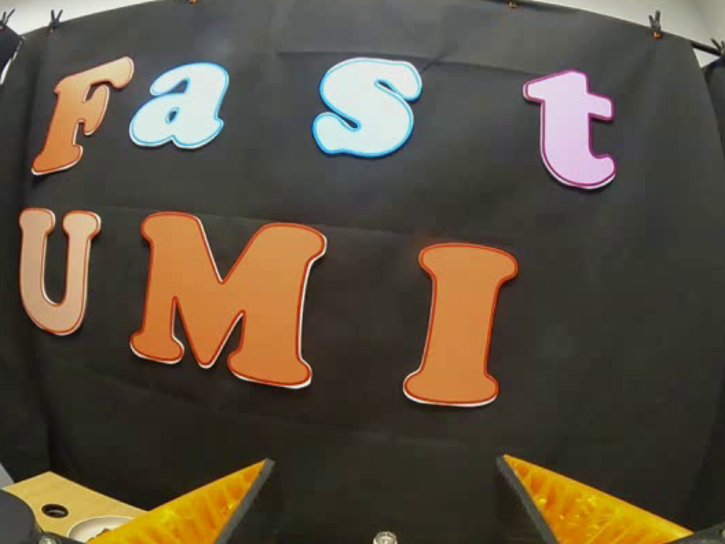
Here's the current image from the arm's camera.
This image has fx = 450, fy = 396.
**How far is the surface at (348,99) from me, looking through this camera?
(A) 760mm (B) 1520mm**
A

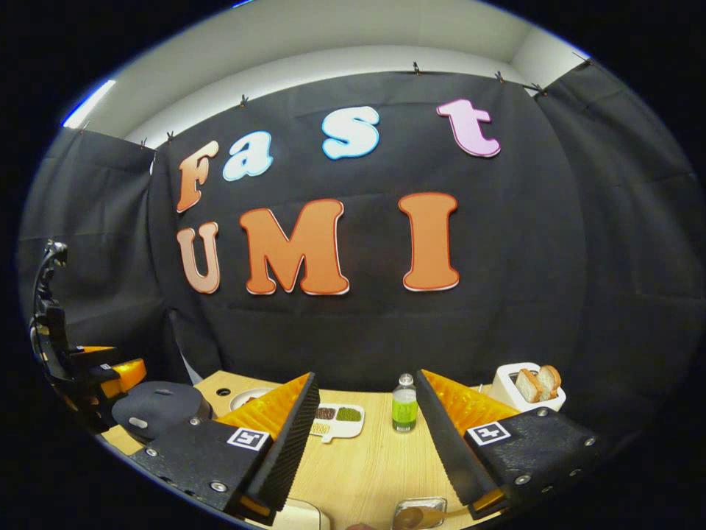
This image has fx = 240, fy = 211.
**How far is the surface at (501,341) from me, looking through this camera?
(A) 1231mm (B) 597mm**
B

